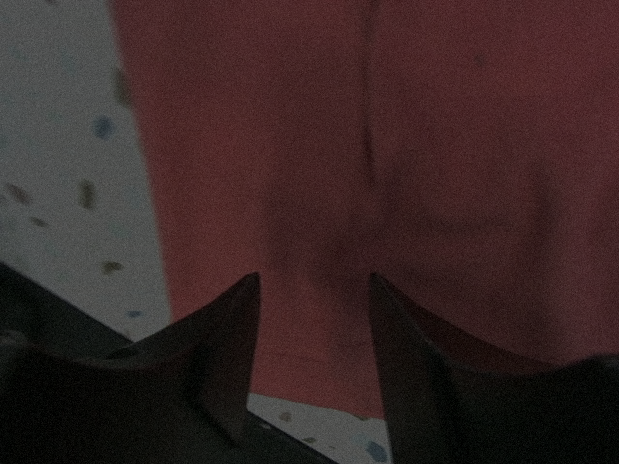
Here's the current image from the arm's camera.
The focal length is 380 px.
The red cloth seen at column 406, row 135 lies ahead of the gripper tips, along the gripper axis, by 51mm.
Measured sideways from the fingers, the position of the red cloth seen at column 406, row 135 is 38mm right.
